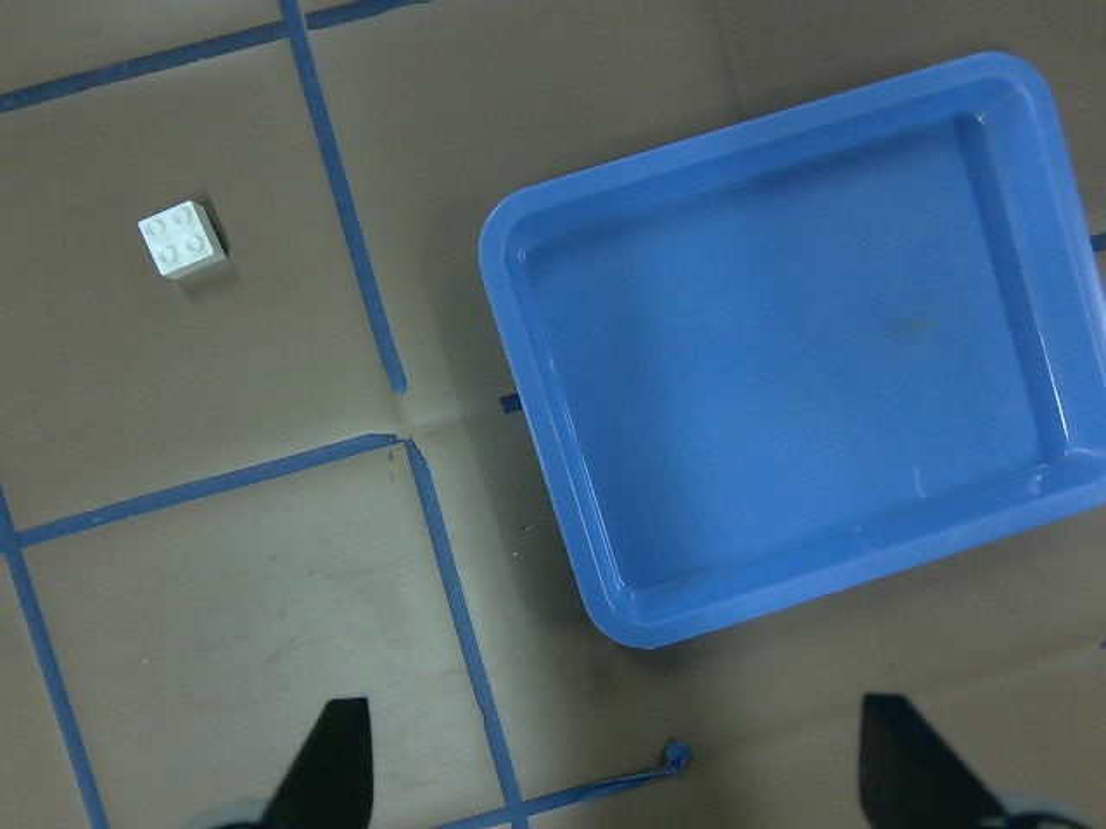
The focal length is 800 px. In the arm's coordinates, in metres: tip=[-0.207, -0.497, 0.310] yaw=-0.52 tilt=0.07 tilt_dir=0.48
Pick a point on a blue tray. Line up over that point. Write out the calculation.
Blue tray: pixel (804, 337)
Where the gripper would land: (562, 495)
Error right in the picture ≈ 0.147 m
Error up in the picture ≈ 0.086 m
Picture right, in the arm's axes = (cos(yaw), sin(yaw)) = (cos(-0.52), sin(-0.52)) = (0.868, -0.497)
Picture up, in the arm's axes = (-sin(yaw), cos(yaw)) = (0.497, 0.868)
Move = error right × picture right + error up × picture up = 0.147 × (0.868, -0.497) + 0.086 × (0.497, 0.868) = (0.170, 0.002) m
Goal = tip + move = (-0.207, -0.497) + (0.170, 0.002) = (-0.037, -0.495) m
Length of the move = √(0.170² + 0.002²) = 0.170 m
Lined up before moving (within 0.02 m)? 0.170 ≥ 0.02, so no
